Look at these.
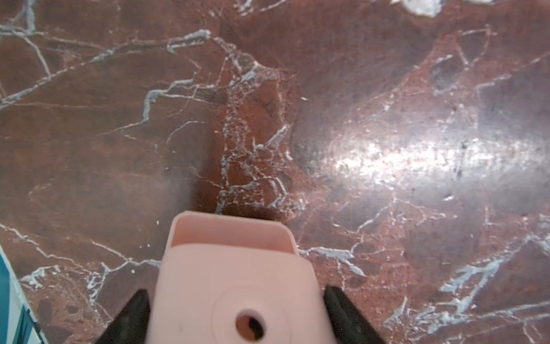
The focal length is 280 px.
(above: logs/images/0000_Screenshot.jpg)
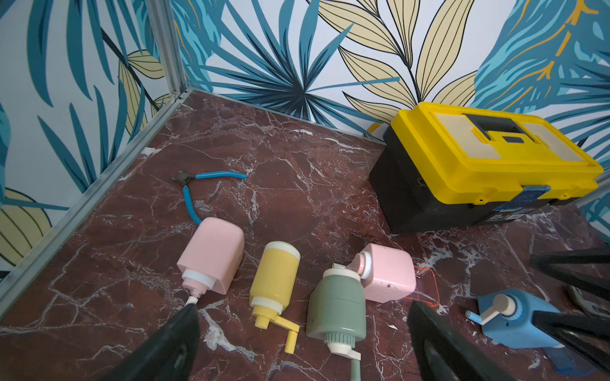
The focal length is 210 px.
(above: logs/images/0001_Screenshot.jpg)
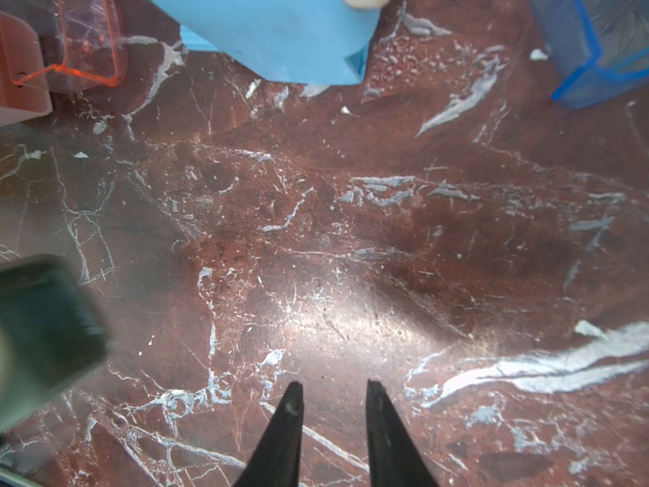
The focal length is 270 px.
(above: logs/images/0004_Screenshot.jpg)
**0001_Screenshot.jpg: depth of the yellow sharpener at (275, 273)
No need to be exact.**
Estimated at 242 millimetres.

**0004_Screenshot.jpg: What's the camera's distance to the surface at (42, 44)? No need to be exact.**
It's 189 millimetres away.

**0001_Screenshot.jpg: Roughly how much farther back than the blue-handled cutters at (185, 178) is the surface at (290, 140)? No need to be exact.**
Around 132 millimetres deeper.

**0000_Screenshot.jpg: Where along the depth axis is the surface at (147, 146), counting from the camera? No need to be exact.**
125 millimetres.

